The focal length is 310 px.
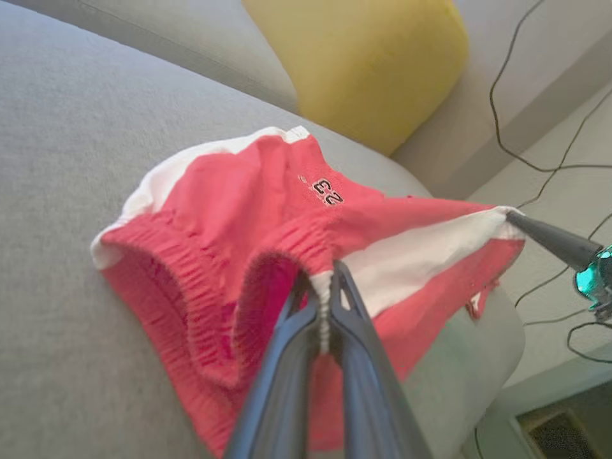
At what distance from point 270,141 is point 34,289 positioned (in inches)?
8.08

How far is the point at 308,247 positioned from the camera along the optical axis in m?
0.099

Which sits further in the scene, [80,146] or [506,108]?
[506,108]

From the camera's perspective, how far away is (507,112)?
0.728m

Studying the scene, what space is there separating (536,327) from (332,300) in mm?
992

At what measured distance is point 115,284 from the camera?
15.8 centimetres

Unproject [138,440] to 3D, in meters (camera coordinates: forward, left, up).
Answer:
(0.129, 0.071, -0.089)

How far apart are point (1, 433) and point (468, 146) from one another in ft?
2.992

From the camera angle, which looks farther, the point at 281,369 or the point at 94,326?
the point at 94,326

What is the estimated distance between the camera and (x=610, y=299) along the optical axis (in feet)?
0.745

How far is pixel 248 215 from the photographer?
0.193 meters

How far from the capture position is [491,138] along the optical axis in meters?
0.751

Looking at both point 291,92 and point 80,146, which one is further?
point 291,92

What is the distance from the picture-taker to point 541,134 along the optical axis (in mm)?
815

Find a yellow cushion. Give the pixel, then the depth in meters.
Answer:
(361, 58), 0.668 meters

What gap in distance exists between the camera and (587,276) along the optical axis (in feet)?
0.787

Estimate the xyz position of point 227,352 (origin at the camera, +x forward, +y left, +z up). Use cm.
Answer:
(13.7, 3.5, -5.4)

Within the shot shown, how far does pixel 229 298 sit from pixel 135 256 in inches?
2.24
